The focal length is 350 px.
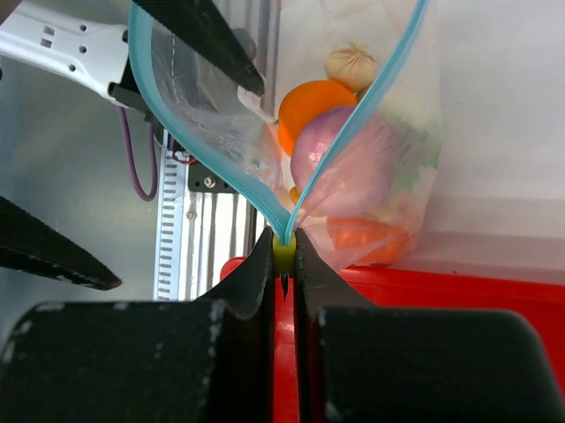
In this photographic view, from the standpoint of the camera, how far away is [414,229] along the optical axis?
13.71 inches

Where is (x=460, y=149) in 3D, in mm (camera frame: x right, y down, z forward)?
(174, -65, 344)

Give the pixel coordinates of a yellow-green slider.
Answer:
[282,256]

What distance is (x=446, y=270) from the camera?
13.66 inches

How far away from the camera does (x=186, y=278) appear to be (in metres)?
0.442

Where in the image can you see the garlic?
(351, 63)

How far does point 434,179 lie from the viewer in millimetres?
351

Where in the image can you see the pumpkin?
(366,238)

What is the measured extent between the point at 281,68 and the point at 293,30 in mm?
46

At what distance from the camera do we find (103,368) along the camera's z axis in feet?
0.122

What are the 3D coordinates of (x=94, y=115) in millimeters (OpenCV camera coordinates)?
(-281, -144, 499)

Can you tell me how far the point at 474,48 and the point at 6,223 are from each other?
1.308ft

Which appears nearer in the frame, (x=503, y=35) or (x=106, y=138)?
(x=503, y=35)

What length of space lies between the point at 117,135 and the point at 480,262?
481mm

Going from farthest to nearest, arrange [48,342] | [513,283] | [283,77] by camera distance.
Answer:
[283,77], [513,283], [48,342]

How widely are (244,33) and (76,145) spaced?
0.990 ft

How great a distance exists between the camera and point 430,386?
1.45 inches

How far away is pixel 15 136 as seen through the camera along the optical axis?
1.795 ft

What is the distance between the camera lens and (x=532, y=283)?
0.878ft

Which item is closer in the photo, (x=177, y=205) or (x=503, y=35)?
(x=503, y=35)
